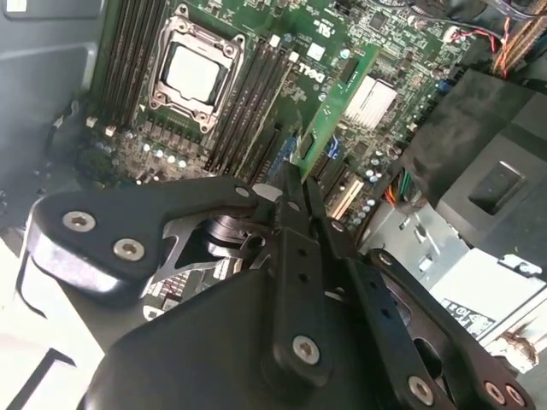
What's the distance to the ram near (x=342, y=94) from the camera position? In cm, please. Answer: Roughly 16.5 cm from the viewpoint.
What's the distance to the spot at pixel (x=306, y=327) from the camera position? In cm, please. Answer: Roughly 7.0 cm from the viewpoint.
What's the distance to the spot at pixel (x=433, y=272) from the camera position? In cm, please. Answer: Roughly 25.8 cm from the viewpoint.
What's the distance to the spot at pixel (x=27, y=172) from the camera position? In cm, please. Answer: Roughly 30.0 cm from the viewpoint.
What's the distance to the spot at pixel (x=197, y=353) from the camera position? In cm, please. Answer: Roughly 6.3 cm from the viewpoint.
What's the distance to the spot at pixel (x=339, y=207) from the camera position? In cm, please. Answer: Roughly 37.0 cm from the viewpoint.
